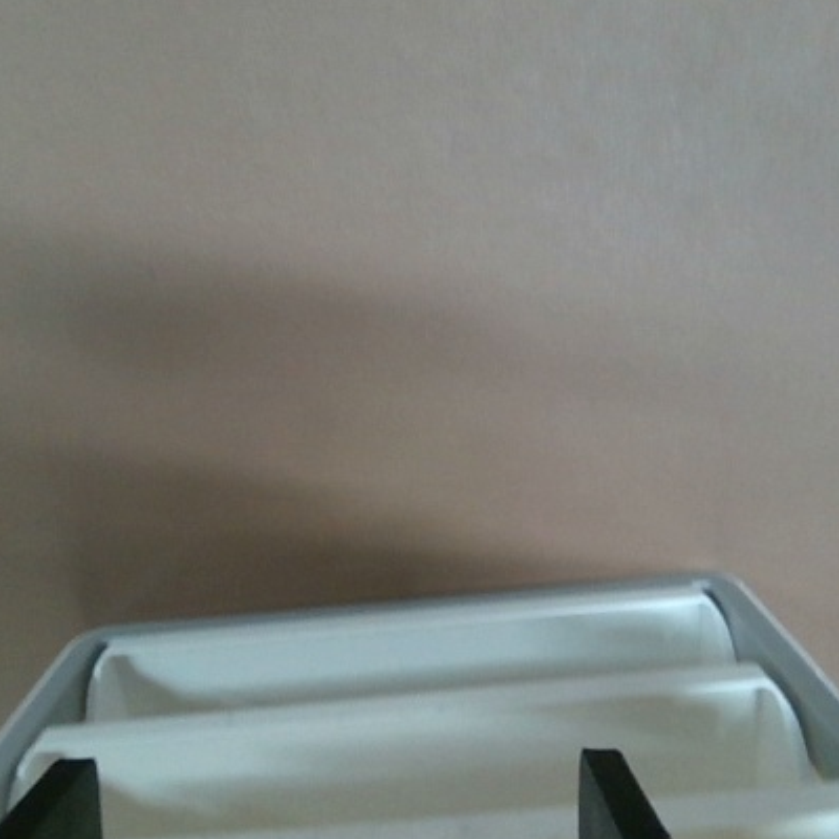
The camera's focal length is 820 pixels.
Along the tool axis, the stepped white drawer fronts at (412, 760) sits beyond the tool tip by ten centimetres.
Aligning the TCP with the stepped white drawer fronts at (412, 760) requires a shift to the right.
